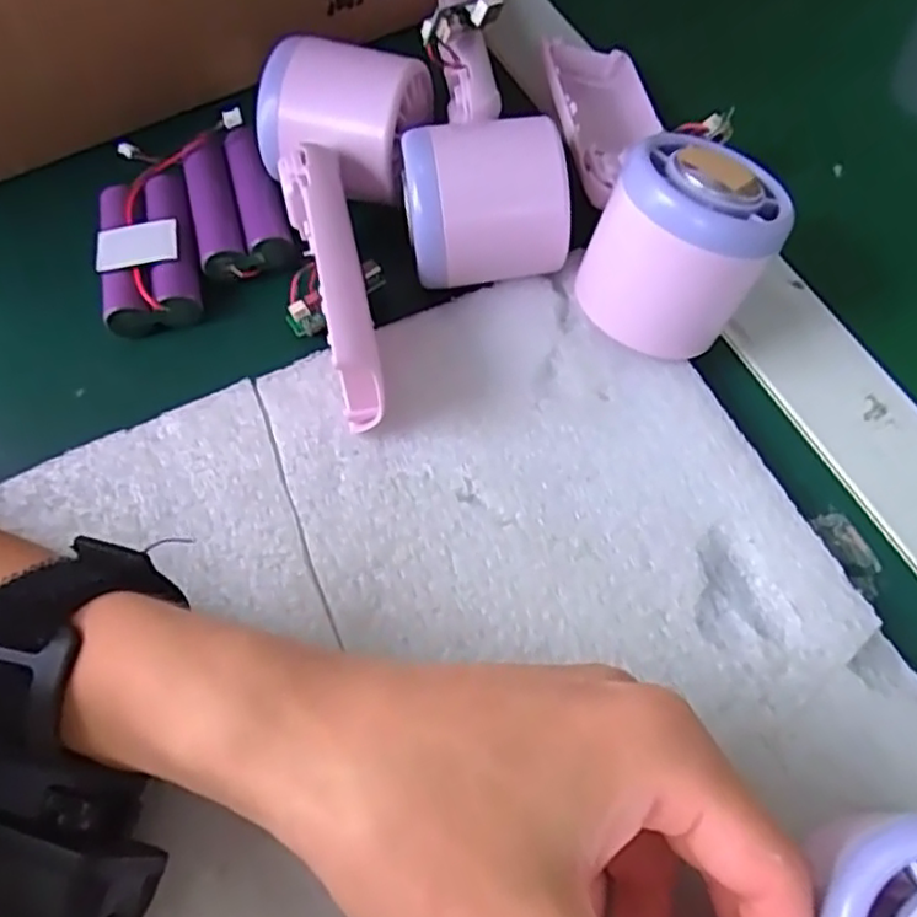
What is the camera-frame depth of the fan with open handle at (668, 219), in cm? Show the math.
Edge pixels: (624, 53), (626, 346)
True size across the line of sight ≈ 11.3 cm
Apparent size = √((626 - 624)² + (346 - 53)²) = 293 px
Focal length ≈ 790 px
Distance from the camera = focal length × true size / apparent size = 790 × 11.3 / 293 = 30.5 cm
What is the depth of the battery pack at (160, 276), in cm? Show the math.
Edge pixels: (124, 184), (145, 335)
True size across the line of sight ≈ 6.0 cm
Apparent size = √((145 - 124)² + (335 - 184)²) = 152 px
Distance from the camera = focal length × true size / apparent size = 790 × 6.0 / 152 = 31.2 cm
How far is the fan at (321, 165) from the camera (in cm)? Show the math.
Edge pixels: (415, 59), (353, 431)
True size across the line of sight ≈ 13.6 cm
Apparent size = √((415 - 353)² + (431 - 59)²) = 377 px
Distance from the camera = focal length × true size / apparent size = 790 × 13.6 / 377 = 28.5 cm
